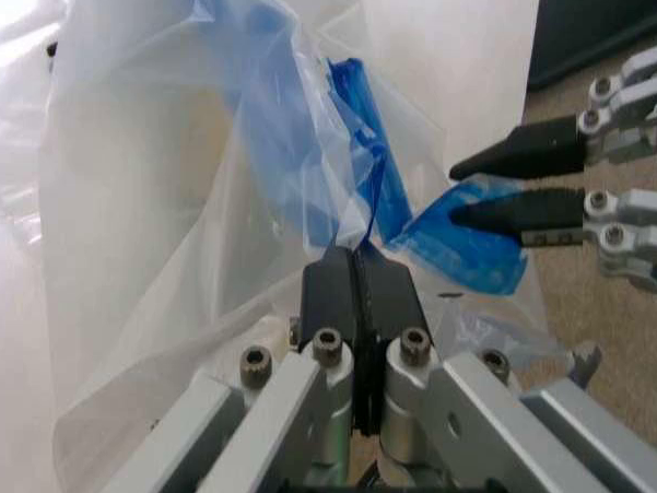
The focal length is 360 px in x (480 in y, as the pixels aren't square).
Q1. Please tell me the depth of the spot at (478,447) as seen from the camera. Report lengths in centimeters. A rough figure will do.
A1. 7cm

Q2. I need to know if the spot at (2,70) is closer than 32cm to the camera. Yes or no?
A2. yes

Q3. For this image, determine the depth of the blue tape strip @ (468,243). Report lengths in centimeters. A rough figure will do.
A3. 20cm

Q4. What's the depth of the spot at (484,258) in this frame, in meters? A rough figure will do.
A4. 0.20m

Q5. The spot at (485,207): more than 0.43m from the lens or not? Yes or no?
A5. no

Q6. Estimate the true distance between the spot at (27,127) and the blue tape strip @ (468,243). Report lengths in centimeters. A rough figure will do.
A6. 27cm

